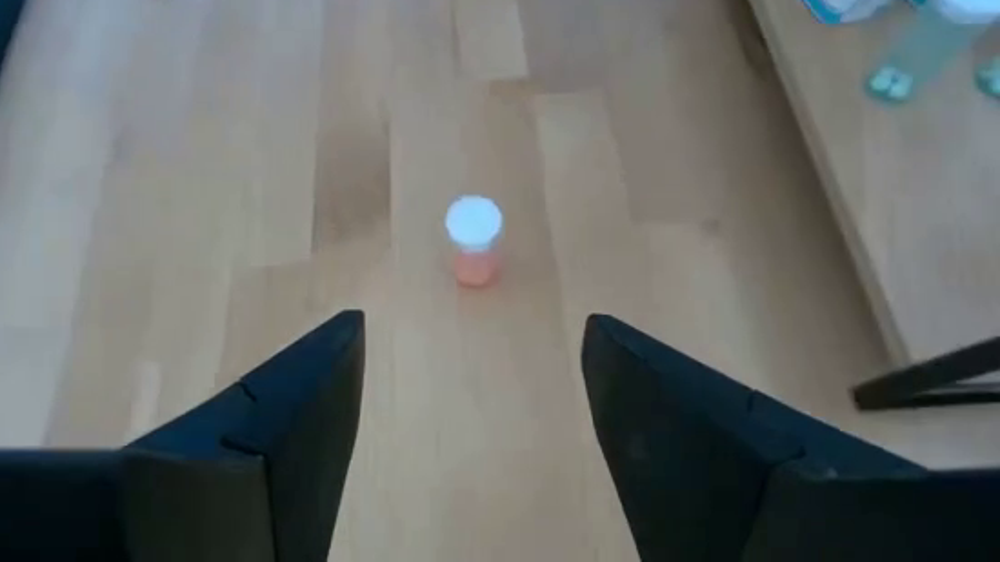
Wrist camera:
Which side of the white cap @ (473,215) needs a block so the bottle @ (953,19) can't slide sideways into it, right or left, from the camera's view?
right

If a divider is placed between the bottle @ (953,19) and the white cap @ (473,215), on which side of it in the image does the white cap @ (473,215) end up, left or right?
left

